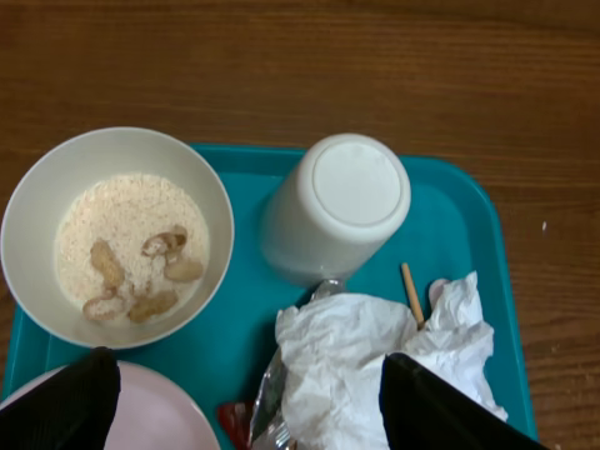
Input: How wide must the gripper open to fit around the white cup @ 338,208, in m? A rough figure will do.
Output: approximately 0.06 m
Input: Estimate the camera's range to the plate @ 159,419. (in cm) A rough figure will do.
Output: approximately 21 cm
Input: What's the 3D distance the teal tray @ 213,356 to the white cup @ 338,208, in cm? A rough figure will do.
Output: approximately 12 cm
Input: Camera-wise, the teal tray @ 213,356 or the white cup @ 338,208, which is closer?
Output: the white cup
